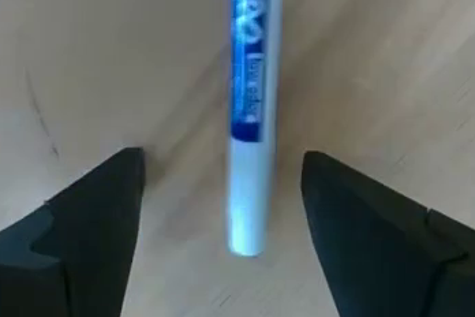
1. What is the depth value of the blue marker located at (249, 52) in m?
0.09
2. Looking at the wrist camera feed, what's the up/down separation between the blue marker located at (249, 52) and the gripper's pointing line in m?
up: 0.03
